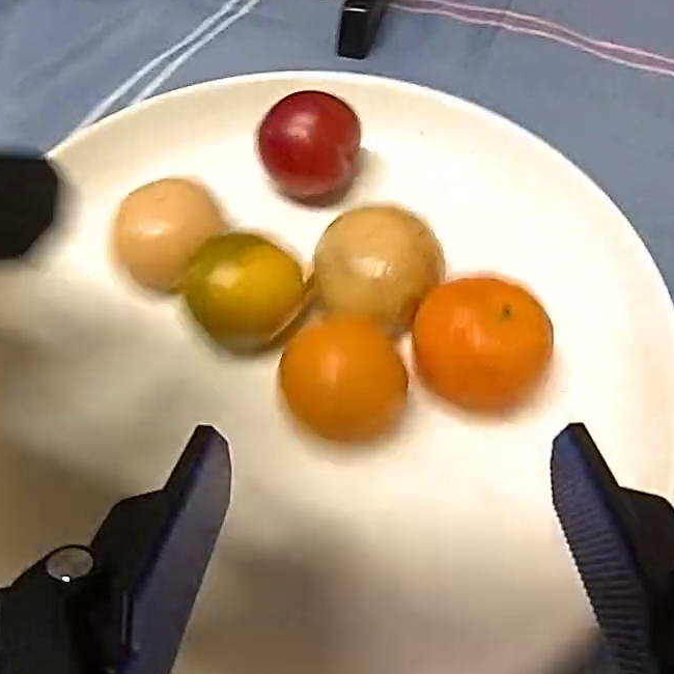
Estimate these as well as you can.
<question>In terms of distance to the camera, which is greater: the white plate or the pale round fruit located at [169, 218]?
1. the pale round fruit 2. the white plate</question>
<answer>1.</answer>
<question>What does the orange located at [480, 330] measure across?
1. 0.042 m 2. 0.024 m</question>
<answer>1.</answer>
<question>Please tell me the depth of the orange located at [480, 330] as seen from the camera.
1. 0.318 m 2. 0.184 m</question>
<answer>2.</answer>
